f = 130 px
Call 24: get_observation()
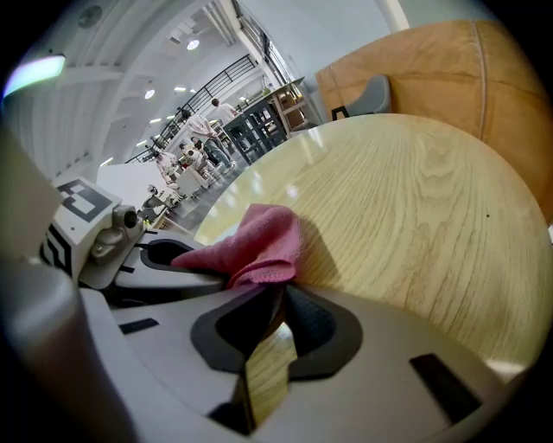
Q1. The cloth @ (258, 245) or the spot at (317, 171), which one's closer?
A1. The cloth @ (258, 245).

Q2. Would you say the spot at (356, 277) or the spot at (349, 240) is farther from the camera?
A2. The spot at (349, 240).

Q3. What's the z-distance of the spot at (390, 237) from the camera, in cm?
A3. 8.9 cm.

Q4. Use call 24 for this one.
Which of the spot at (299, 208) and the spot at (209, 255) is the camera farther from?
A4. The spot at (299, 208).

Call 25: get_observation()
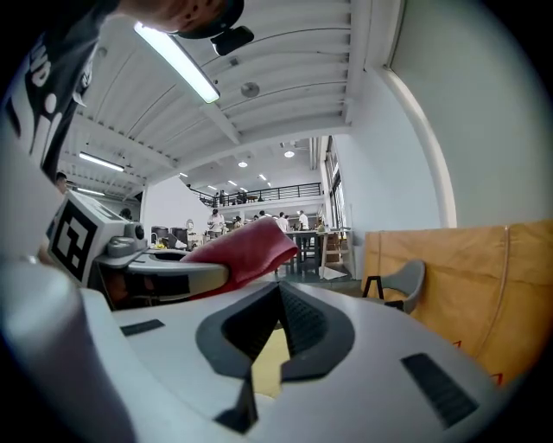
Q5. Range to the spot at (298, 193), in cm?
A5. 441.2 cm.

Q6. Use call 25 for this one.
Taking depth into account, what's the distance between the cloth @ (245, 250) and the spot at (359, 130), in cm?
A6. 226.1 cm.

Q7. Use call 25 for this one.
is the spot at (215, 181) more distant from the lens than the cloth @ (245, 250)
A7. Yes.

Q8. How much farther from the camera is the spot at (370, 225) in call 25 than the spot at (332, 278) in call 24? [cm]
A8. 152.6 cm.

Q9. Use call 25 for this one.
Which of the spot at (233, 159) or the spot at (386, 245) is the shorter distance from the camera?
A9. The spot at (386, 245).

